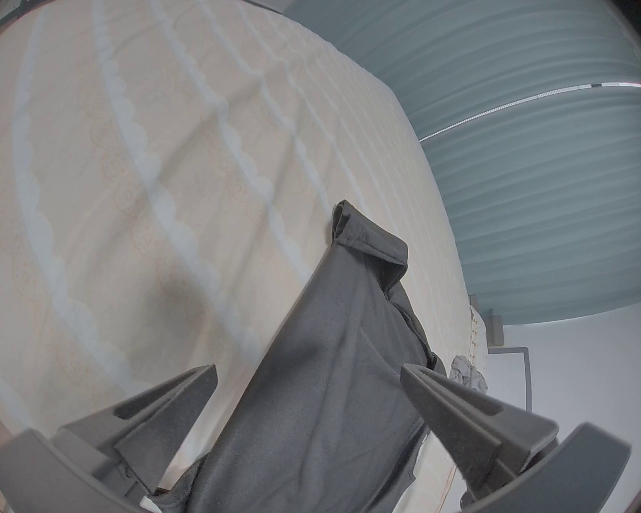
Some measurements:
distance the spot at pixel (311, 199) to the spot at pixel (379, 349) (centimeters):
20
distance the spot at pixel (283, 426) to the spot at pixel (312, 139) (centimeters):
29
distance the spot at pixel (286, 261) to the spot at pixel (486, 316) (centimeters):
209
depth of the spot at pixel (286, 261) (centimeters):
16
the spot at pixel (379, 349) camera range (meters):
0.23
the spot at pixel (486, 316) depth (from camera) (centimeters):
147
